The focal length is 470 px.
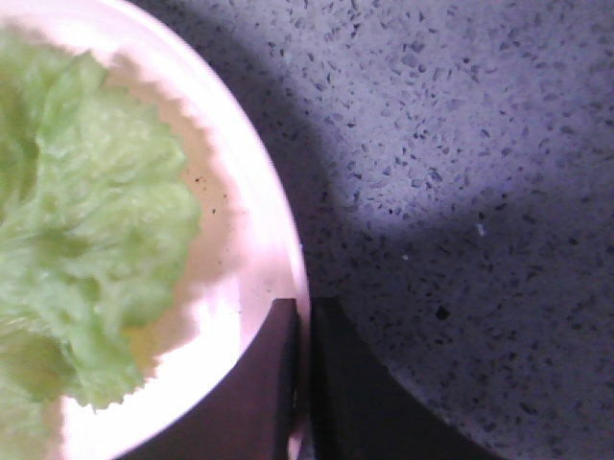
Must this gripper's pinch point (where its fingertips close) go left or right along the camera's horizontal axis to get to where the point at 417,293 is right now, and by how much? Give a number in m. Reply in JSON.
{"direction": "right", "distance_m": 0.031}

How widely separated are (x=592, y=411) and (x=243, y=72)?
0.438 ft

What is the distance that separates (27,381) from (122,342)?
4.3 centimetres

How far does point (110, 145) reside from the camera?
12.5 centimetres

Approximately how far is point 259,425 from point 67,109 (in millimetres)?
108

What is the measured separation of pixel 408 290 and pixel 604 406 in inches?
2.19

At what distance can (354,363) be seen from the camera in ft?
0.280

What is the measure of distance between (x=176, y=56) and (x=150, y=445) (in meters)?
0.098

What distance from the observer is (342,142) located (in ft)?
0.458

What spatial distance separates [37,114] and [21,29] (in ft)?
0.087

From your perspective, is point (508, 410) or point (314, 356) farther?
point (508, 410)

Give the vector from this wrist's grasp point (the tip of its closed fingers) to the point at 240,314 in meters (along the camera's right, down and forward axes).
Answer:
(-0.020, -0.001, 0.021)

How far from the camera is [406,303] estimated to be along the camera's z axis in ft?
0.445

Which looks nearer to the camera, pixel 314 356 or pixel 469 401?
pixel 314 356

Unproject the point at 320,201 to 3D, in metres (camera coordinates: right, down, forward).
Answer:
(0.004, -0.004, 0.141)

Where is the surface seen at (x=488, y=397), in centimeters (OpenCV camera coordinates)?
(4.9, 4.9, 12.9)

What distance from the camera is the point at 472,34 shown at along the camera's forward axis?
0.130 metres

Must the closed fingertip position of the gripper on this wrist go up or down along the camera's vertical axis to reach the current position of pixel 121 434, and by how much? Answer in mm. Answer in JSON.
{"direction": "down", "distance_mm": 39}

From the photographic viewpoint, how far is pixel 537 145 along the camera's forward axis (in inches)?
4.93

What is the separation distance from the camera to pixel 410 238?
135 millimetres

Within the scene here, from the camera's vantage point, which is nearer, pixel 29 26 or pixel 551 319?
pixel 551 319

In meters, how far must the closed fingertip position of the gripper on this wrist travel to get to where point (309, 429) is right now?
0.028

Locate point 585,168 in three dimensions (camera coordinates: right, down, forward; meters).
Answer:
(0.071, -0.012, 0.122)

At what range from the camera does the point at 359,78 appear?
138 mm

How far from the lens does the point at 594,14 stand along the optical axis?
0.397 ft
